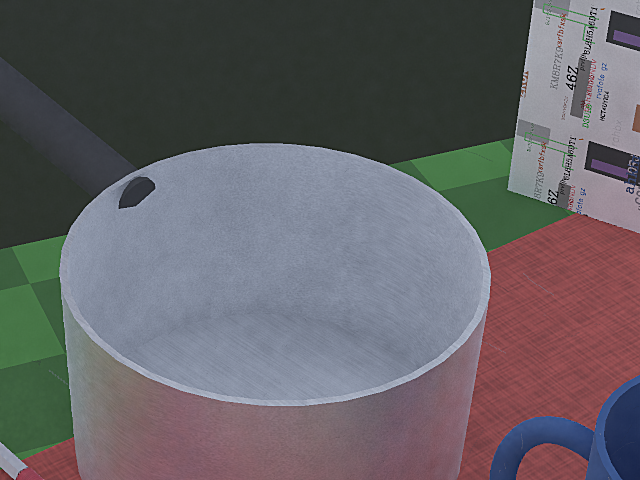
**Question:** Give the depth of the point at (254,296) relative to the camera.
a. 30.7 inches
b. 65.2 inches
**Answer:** a

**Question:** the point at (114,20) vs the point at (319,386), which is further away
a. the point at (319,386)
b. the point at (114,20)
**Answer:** b

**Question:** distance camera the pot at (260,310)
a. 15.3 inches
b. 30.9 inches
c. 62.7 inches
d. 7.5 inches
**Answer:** b

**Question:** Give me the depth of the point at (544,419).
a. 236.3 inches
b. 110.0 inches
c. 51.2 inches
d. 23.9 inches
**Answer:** d

